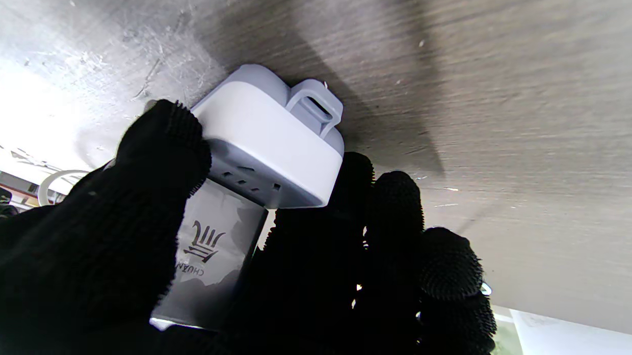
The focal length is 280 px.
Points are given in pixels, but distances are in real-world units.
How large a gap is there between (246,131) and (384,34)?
45 mm

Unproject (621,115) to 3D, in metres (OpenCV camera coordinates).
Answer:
(0.071, -0.014, 0.066)

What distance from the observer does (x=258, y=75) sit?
86 mm

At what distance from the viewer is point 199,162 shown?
2.90 inches

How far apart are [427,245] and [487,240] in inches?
4.13

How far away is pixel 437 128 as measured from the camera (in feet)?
0.29

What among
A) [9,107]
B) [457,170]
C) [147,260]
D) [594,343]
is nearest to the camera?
[147,260]

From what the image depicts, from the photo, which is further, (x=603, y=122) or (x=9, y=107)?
(x=9, y=107)

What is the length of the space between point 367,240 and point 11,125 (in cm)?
33.4

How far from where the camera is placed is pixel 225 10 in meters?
0.07

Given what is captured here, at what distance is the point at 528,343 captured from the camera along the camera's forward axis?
364 mm

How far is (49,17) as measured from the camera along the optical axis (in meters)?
0.09

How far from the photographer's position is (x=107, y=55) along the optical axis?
10.3cm

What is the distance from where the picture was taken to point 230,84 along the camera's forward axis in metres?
0.09

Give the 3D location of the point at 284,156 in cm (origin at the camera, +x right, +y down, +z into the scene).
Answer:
(-1.0, -0.7, 8.9)

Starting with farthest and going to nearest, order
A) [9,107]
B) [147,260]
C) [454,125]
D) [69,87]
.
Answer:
[9,107], [69,87], [454,125], [147,260]

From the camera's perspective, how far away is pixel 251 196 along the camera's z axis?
109mm

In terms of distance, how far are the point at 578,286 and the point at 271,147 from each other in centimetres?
24.5

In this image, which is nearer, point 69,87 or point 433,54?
point 433,54

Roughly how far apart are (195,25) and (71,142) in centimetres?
24.4

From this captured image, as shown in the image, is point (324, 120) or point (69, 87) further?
point (69, 87)

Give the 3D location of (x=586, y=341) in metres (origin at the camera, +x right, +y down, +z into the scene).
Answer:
(0.326, 0.198, 0.331)
